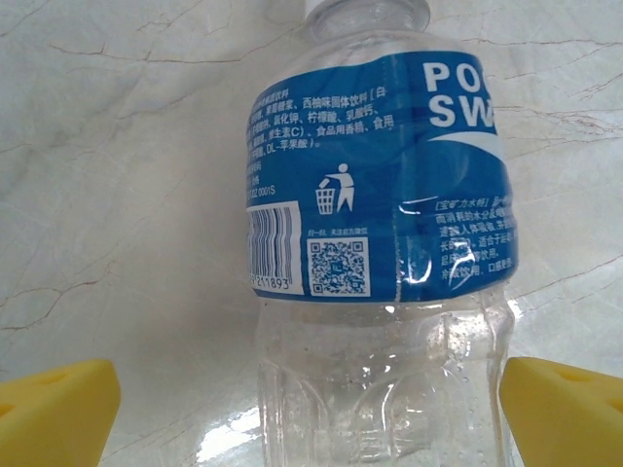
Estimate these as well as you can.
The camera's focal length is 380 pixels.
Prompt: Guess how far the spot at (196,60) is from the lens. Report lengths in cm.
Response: The spot at (196,60) sits about 12.6 cm away.

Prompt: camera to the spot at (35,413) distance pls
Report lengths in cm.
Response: Somewhere near 6.6 cm.

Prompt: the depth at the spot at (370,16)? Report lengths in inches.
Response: That's 5.1 in.

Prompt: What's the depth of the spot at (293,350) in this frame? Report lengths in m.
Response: 0.123 m.

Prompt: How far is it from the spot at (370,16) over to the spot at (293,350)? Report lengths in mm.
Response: Straight line: 115 mm.

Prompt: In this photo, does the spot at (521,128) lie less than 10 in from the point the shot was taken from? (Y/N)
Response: Y.

